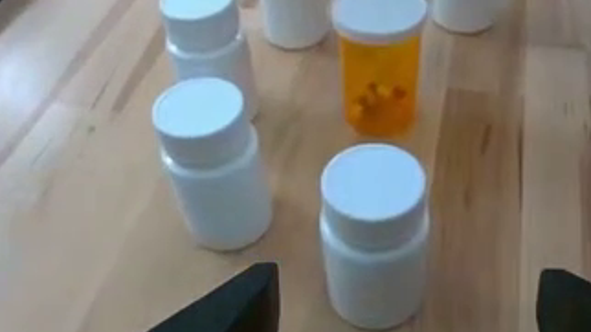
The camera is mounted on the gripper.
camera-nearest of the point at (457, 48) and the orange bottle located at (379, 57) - The orange bottle located at (379, 57)
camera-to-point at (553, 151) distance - 0.29 meters
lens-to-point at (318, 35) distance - 0.37 meters
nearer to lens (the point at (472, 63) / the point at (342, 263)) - The point at (342, 263)
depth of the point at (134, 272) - 0.27 meters
